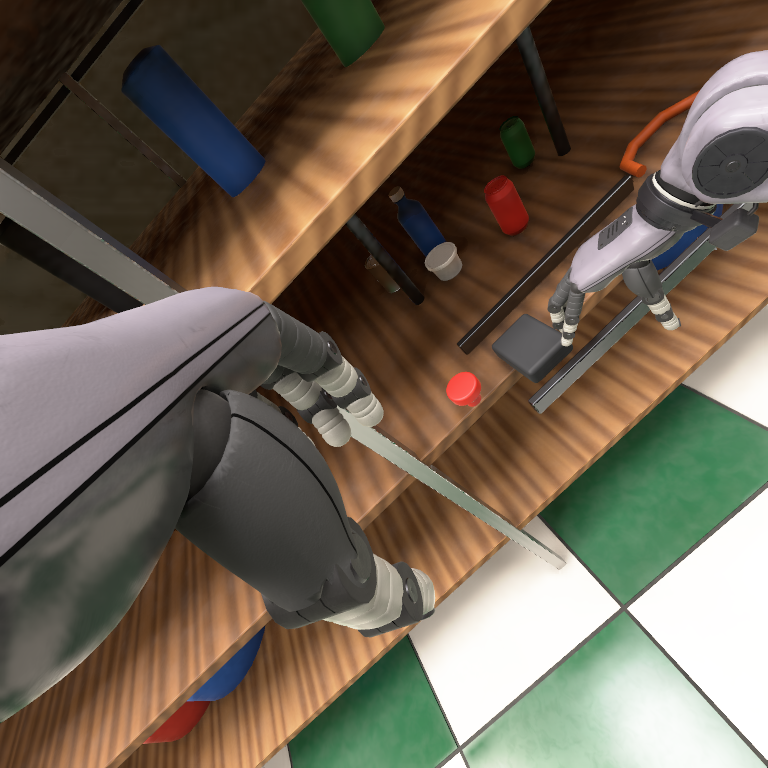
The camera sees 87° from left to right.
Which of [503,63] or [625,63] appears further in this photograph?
[503,63]

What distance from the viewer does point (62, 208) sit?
336 millimetres

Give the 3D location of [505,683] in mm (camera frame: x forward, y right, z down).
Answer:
(1138, 341, 840)

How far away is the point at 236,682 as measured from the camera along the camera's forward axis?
3.944ft

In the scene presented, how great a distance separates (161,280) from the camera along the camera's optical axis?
38.7 centimetres

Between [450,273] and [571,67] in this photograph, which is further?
[571,67]

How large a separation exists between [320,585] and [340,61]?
0.94m

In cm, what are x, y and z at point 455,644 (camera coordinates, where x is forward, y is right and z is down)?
(126.7, 22.3, 81.4)

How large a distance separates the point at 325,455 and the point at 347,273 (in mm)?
593

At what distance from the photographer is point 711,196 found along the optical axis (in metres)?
0.29

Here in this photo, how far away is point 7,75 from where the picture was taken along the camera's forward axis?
806 mm

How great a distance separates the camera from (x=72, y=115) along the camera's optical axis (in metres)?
1.57

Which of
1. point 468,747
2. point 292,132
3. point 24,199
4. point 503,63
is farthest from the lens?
point 503,63

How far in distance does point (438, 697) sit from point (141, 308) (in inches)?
59.16

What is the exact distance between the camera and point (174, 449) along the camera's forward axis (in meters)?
0.06

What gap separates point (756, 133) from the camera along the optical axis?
25.4 centimetres

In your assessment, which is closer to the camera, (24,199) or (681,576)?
(24,199)

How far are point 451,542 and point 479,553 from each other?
3.20 inches

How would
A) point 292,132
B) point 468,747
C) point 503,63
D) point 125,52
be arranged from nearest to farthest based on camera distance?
point 292,132, point 468,747, point 503,63, point 125,52

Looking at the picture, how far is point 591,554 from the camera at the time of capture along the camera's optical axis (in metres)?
1.17

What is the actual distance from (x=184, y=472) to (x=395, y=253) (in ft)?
3.57

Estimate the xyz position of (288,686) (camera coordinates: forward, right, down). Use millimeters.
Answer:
(1105, -260, 825)

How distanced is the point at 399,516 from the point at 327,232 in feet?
3.02
